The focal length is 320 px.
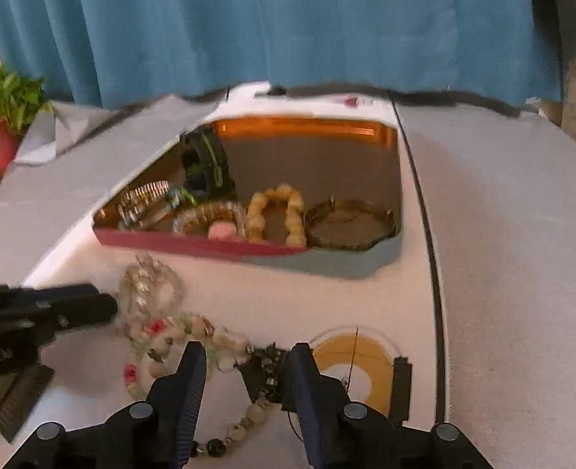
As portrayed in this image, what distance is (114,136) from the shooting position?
1.764ft

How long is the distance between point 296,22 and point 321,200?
0.372m

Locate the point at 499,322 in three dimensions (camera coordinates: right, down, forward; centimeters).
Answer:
(11.8, 4.3, 14.0)

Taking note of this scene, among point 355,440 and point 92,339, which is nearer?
point 355,440

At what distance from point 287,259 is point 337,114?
0.335 meters

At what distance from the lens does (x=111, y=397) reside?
0.123 m

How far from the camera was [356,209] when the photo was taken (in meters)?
0.227

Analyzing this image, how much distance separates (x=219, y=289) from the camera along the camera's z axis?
0.179 meters

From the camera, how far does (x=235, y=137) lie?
397 millimetres

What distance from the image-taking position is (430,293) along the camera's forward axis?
0.530 feet

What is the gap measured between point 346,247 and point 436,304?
6.2cm

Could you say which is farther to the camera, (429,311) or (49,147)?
(49,147)

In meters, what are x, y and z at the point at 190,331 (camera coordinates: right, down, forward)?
(-0.050, 0.050, 0.152)

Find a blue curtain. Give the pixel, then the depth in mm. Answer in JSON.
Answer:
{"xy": [245, 9], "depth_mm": 491}

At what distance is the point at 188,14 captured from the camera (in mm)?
469

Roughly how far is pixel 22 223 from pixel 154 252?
0.863 ft

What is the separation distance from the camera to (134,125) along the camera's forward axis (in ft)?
1.895

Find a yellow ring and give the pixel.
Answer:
(353, 367)

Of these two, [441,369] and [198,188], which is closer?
[441,369]
